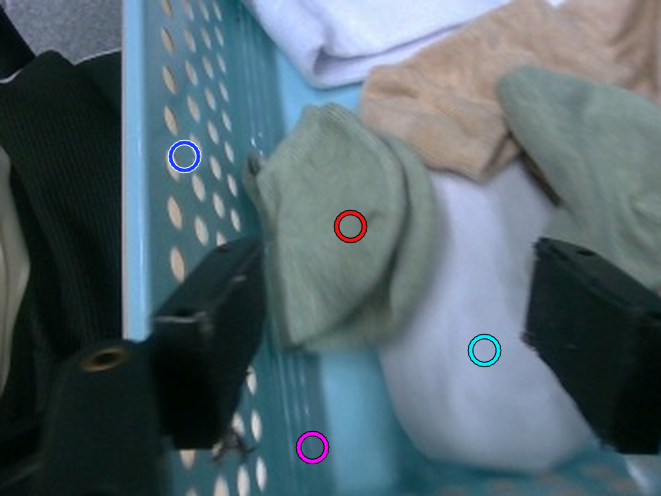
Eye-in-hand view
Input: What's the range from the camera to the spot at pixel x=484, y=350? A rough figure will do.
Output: 147 millimetres
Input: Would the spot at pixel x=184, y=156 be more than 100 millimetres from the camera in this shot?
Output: Yes
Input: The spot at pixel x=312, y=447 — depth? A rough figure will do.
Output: 166 millimetres
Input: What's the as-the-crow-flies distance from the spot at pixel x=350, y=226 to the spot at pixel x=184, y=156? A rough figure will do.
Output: 56 millimetres
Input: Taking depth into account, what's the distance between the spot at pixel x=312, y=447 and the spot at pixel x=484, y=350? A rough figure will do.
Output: 72 millimetres
